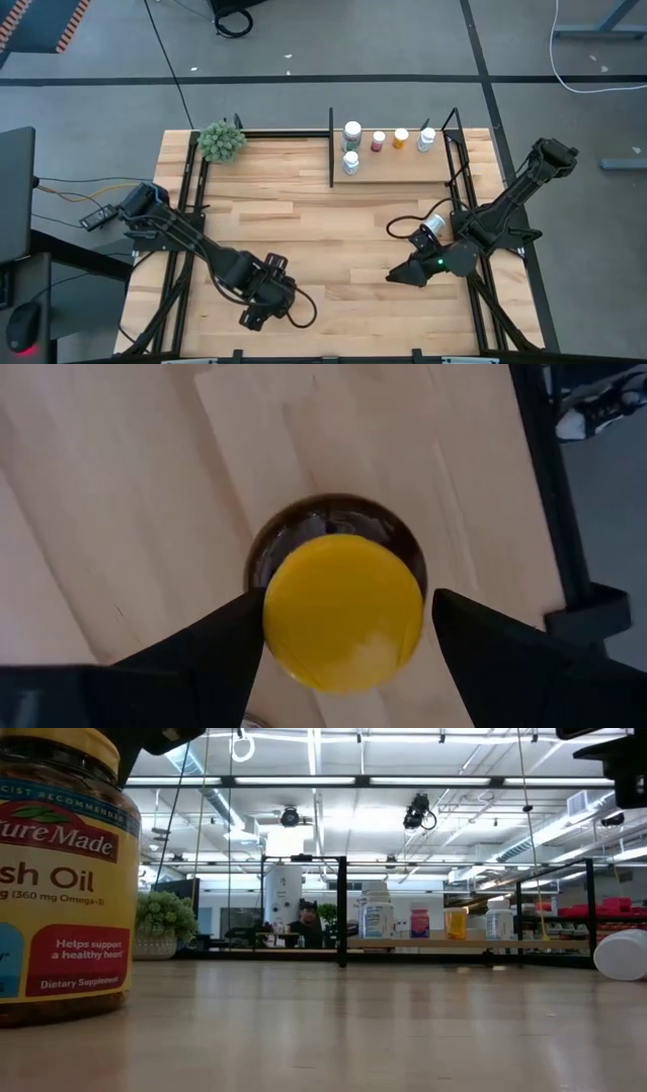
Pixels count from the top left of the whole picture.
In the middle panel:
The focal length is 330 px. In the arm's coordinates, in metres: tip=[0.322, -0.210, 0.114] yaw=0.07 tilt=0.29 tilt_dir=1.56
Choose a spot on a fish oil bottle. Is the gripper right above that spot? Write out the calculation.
Fish oil bottle: at (342, 610)
Where the gripper would land: (355, 606)
Offset right in the image ~ -0.005 m
Offset up in the image ~ 0.002 m
Image right, in the arm's axes = (cos(yaw), sin(yaw)) = (cos(0.07), sin(0.07)) = (0.998, 0.070)
Image up, in the arm's axes = (-sin(yaw), cos(yaw)) = (-0.070, 0.998)
Move = offset right * image right + offset up * image up = -0.005 * (0.998, 0.070) + 0.002 * (-0.070, 0.998) = (-0.005, 0.002) m
Target = tip + move = (0.322, -0.210) + (-0.005, 0.002) = (0.317, -0.208) m
Length of the move = sqrt((-0.005)**2 + 0.002**2) = 0.005 m
Lined up (within 0.02 m)? 0.005 < 0.02, so yes
